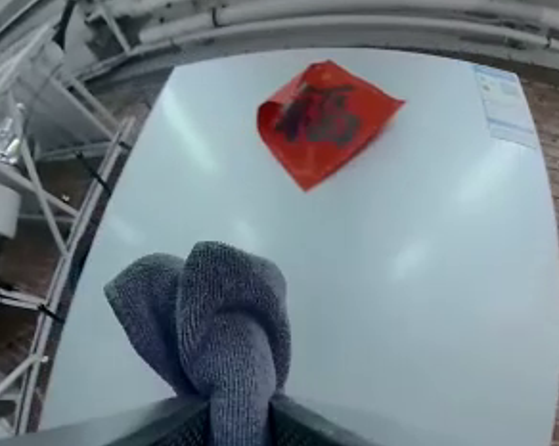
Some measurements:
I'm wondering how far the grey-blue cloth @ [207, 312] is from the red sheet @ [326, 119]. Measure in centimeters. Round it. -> Approx. 28 cm
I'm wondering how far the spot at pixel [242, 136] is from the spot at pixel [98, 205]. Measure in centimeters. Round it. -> Approx. 116 cm
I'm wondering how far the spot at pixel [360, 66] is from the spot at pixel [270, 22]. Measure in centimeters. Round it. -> Approx. 115 cm
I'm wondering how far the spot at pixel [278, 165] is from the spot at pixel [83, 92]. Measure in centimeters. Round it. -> Approx. 121 cm
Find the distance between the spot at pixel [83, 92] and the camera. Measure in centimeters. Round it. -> Approx. 104 cm
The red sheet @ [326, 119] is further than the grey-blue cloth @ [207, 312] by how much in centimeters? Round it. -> Approx. 24 cm
